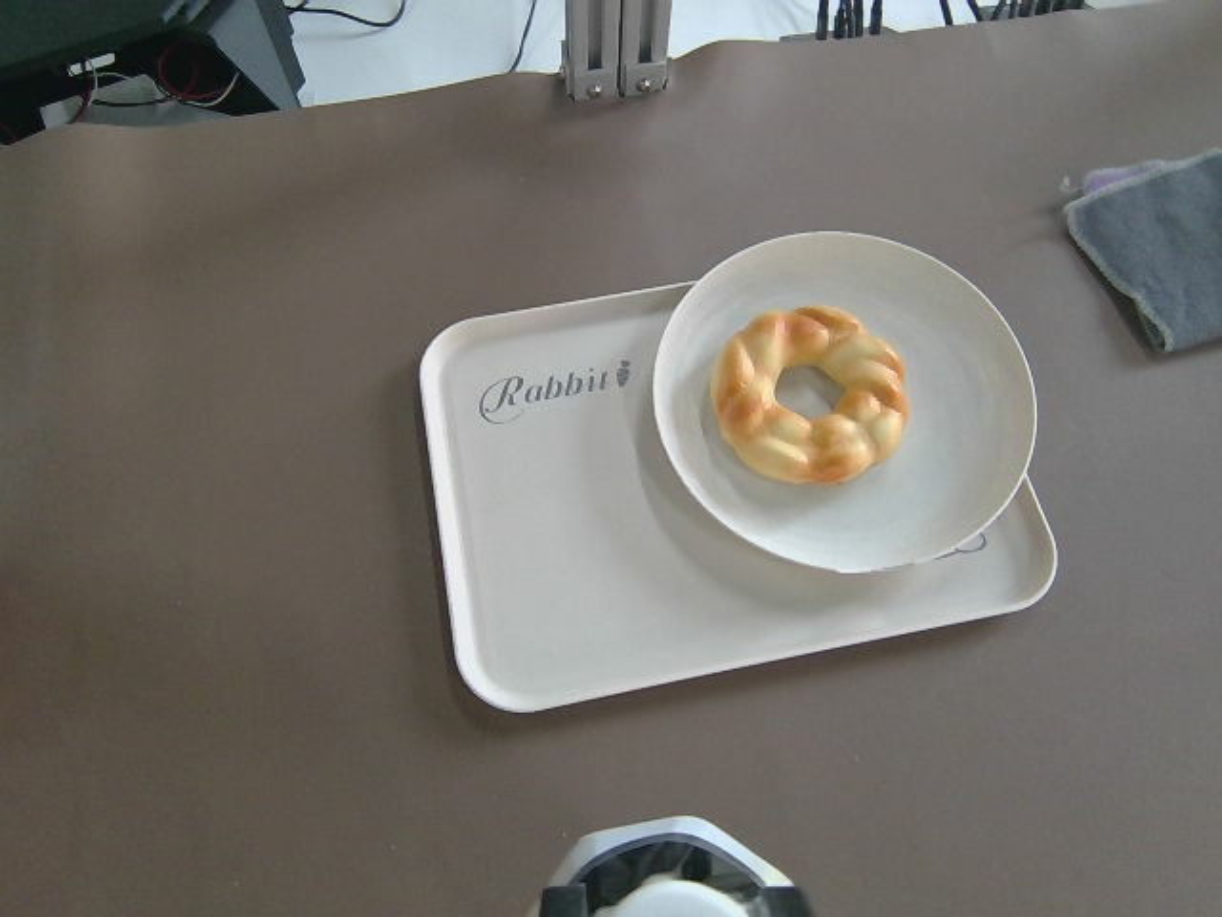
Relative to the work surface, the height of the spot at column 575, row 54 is 3.6 cm.
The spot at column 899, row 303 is 1.5 cm above the work surface.
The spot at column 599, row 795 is 0.0 cm above the work surface.
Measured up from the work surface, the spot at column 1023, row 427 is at 2.8 cm.
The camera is 43.8 cm above the work surface.
